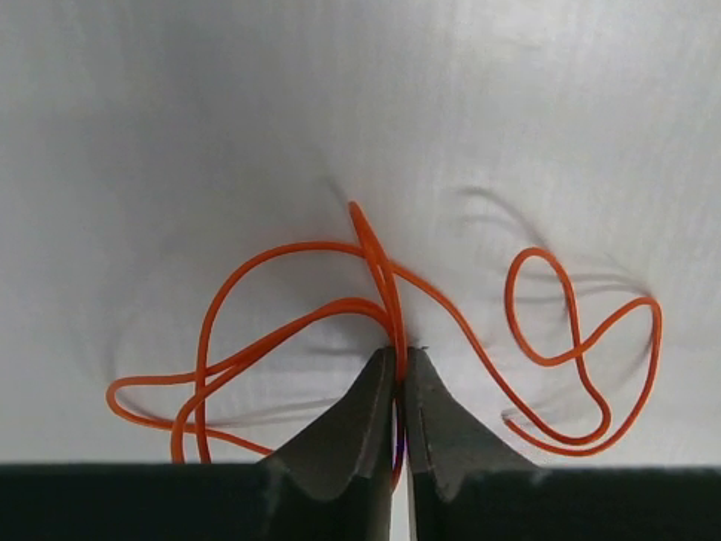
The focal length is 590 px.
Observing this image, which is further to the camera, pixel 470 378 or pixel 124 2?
pixel 470 378

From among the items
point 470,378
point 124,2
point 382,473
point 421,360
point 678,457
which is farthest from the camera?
point 678,457

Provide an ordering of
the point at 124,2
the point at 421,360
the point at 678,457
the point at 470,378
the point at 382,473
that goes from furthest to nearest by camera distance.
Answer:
the point at 678,457 > the point at 470,378 > the point at 421,360 > the point at 124,2 > the point at 382,473

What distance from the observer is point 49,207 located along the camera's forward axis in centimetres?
12.5

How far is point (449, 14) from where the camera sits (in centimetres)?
10.9

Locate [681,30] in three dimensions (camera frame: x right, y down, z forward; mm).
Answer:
(64, -48, 112)

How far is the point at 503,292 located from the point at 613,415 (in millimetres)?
59

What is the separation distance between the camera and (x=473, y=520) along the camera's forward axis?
0.030 metres

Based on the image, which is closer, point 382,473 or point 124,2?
point 382,473

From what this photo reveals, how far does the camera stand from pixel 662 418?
0.166 meters

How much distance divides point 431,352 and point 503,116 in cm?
6.2

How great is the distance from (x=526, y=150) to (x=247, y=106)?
58 millimetres

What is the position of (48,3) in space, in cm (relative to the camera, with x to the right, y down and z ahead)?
(-5.4, -4.6, 10.6)

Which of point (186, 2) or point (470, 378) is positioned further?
point (470, 378)

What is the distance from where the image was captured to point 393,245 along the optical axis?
5.23 inches

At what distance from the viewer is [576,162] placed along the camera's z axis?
4.92 inches

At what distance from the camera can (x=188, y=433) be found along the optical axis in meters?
0.157

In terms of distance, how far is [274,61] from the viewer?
112 mm

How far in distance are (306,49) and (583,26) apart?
0.053 m

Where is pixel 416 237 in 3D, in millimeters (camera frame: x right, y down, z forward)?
(13, -7, 132)

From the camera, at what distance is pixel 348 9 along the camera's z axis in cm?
10.8

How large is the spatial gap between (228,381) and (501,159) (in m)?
0.085

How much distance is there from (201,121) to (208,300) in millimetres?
42
